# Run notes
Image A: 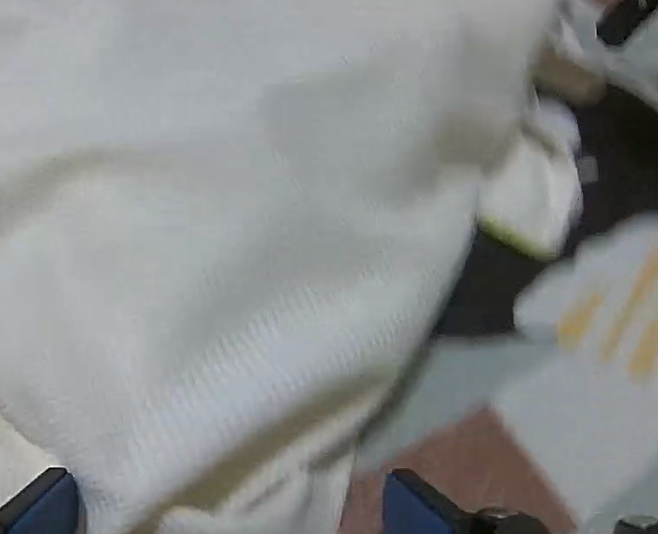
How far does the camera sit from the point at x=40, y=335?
Around 16.1 cm.
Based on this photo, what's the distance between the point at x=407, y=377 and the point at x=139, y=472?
Straight line: 9.8 cm.
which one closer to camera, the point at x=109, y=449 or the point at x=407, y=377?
I'd say the point at x=109, y=449.
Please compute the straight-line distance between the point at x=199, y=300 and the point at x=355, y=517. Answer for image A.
About 7.7 cm, straight-line.
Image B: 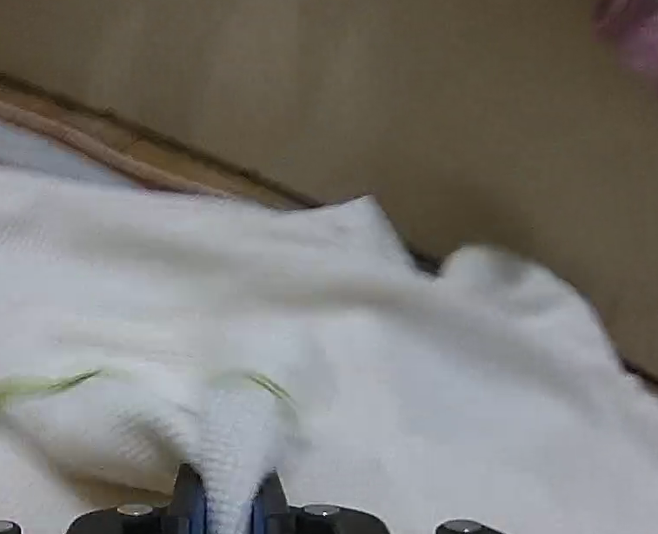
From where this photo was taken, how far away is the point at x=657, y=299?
It's roughly 39.4 cm from the lens.
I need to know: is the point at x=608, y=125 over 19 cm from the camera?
Yep.
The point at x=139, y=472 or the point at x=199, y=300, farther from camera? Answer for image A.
It would be the point at x=199, y=300.
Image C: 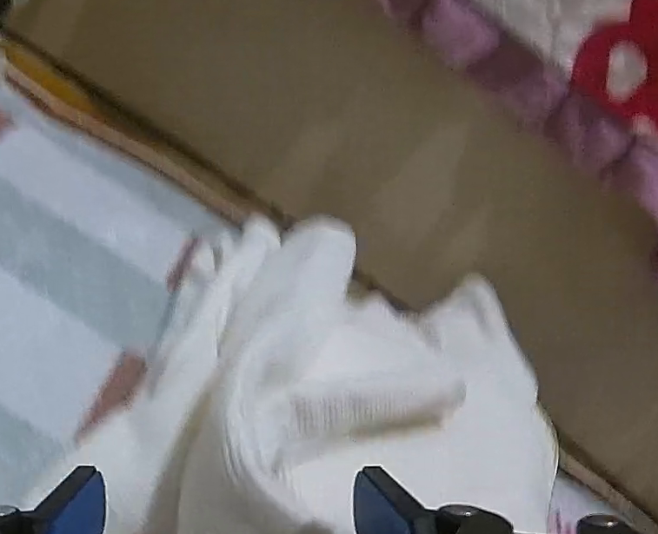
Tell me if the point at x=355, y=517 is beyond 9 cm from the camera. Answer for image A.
Yep.
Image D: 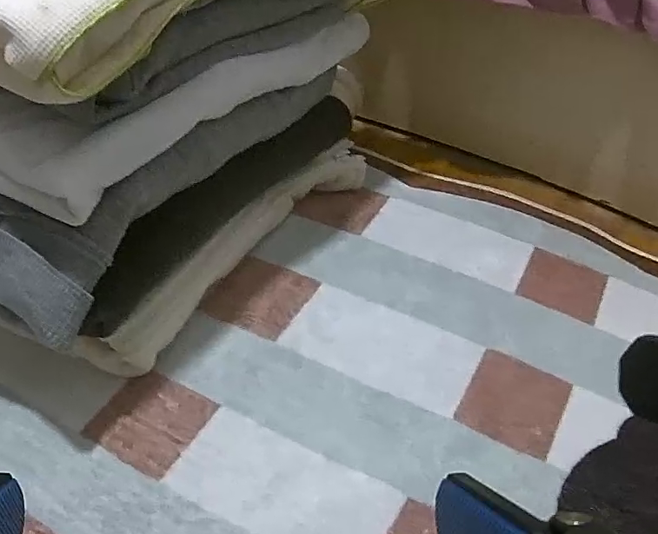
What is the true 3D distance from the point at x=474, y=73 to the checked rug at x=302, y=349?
Close to 30.7 cm.
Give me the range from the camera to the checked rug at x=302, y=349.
Around 44.9 cm.
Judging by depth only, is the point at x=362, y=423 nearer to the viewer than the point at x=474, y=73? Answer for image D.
Yep.
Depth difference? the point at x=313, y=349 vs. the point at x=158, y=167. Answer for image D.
Roughly 6.2 cm farther from the camera.
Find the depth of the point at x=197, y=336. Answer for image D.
Roughly 45.7 cm.
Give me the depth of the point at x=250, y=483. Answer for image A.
15.9 cm, roughly.
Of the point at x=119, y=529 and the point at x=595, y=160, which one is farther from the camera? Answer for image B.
Looks like the point at x=595, y=160.
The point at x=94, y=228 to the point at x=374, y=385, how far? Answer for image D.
Approximately 20.6 cm.
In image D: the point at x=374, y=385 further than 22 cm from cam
Yep.
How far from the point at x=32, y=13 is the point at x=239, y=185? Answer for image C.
Roughly 22.9 cm in a straight line.
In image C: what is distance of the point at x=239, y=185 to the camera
Approximately 52.1 cm.
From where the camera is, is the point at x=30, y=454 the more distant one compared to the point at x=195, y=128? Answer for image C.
Nope.
